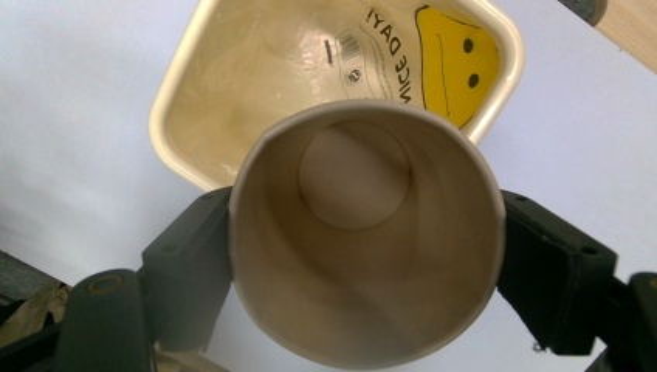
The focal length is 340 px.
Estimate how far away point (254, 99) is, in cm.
30.3
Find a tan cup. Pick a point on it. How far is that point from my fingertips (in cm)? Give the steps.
Where the fingertips would meet: at (354, 205), depth ~ 11.2 cm
Tan cup: at (366, 206), depth ~ 17.1 cm
Ahead = object depth - fingertip depth = 17.1 - 11.2 = 5.9 cm
Right of the fingertips ~ 1.1 cm
Down from the fingertips ~ 0.4 cm
Straight-line distance = sqrt(ahead**2 + right**2 + down**2) = sqrt(5.9**2 + 1.1**2 + 0.4**2) = 6.0 cm
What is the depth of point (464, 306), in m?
0.090
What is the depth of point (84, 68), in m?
0.311
